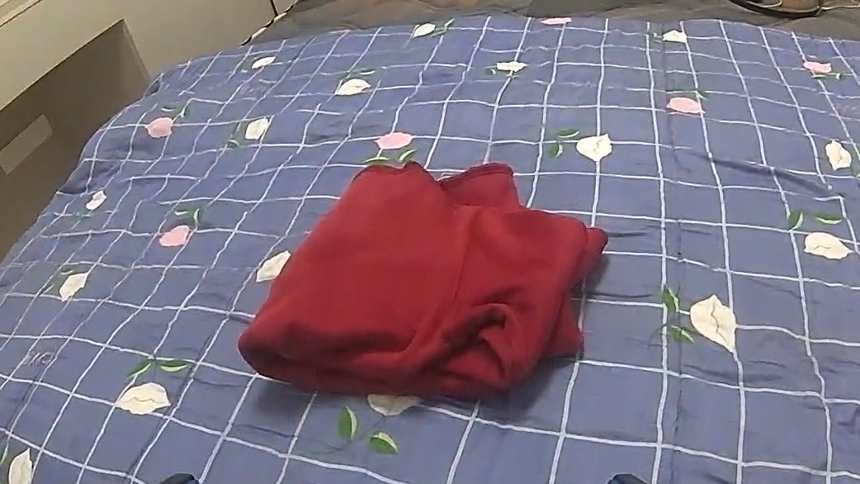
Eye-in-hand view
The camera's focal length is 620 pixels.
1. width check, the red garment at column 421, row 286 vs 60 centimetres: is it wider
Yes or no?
no
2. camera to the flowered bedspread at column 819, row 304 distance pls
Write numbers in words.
forty-five centimetres
